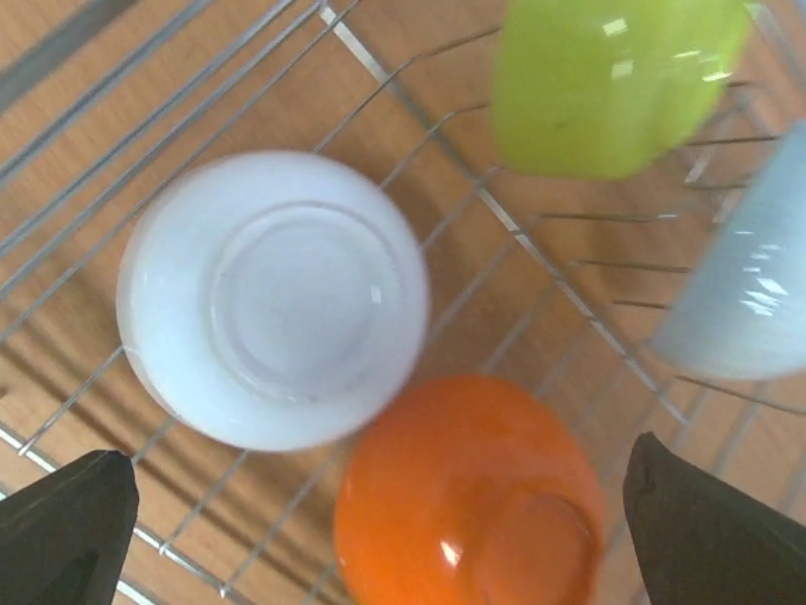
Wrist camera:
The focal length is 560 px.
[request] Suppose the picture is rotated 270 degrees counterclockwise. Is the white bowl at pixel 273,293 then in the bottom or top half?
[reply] top
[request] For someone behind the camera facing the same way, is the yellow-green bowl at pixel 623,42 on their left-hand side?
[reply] no
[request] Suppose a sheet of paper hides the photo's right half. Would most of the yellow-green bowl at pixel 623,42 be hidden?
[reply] yes
